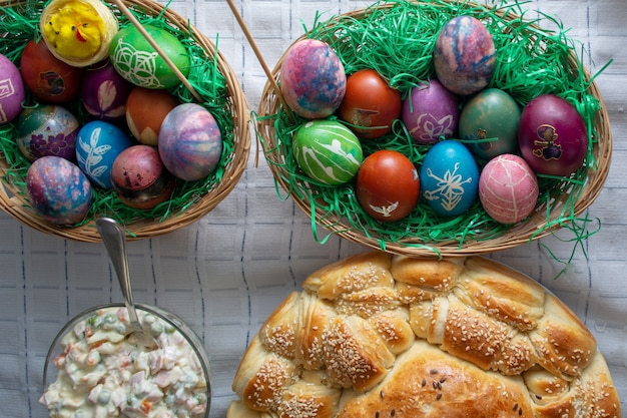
[INFO] the blue speckled egg seen at (312, 79) span across: 5 cm
[INFO] the pink marbled egg seen at (465, 55)_width: 4 cm
[INFO] the marbled blue egg seen at (449, 178)_width: 4 cm
[INFO] the easter egg seen at (552, 135) - width: 5 cm
